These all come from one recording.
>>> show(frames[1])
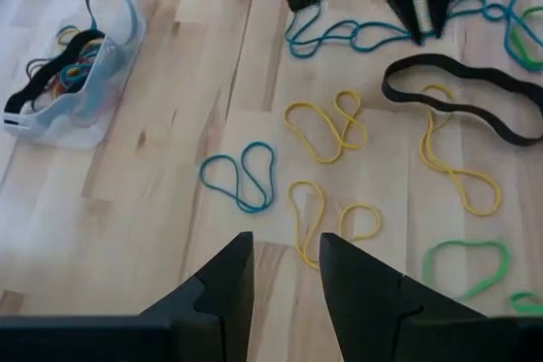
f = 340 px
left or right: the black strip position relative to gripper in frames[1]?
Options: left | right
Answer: right
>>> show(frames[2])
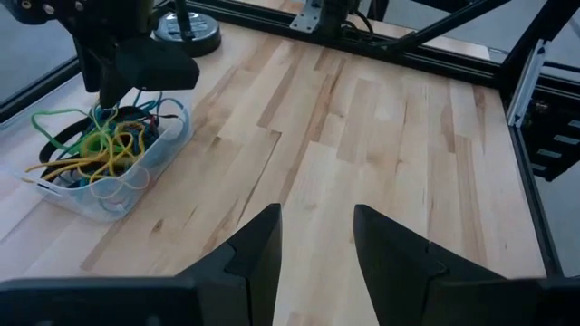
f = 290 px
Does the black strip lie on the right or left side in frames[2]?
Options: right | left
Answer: right
